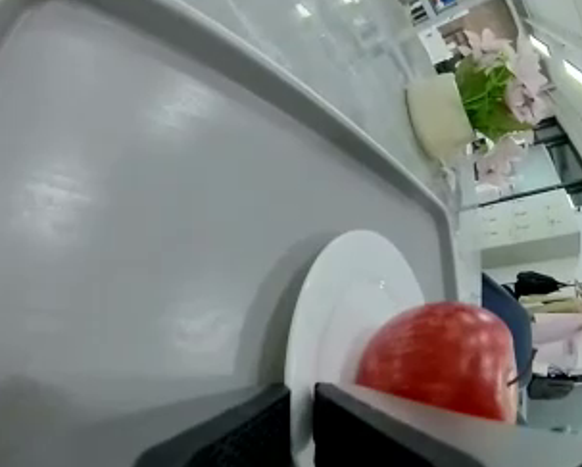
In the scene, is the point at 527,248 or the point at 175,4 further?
the point at 527,248

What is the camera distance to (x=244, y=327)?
0.114 m

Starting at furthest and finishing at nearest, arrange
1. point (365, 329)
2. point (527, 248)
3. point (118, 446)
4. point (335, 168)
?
point (527, 248)
point (335, 168)
point (365, 329)
point (118, 446)

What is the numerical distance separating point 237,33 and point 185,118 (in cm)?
9.8

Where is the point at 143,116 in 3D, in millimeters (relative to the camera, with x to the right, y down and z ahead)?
(-56, -45, 100)

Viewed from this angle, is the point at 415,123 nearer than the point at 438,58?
Yes

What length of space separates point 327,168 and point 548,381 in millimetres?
3373

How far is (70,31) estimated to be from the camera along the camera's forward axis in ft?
0.266

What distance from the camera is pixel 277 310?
0.128 meters

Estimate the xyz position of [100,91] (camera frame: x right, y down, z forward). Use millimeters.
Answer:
(-68, -52, 89)

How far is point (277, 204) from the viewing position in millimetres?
143

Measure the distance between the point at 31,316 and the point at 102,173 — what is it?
0.049 meters

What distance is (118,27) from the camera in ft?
0.314

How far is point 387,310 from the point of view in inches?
6.13

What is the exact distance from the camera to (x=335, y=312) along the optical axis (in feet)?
0.440

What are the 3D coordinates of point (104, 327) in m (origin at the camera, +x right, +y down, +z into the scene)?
(-0.057, 0.028, 0.077)

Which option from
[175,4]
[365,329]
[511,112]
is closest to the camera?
[175,4]

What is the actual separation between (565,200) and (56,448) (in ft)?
16.717

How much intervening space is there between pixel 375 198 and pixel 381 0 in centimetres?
53.6

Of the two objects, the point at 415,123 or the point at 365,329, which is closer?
the point at 365,329

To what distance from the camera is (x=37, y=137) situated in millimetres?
72

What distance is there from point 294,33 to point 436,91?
0.858 ft

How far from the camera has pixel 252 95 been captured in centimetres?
14.4
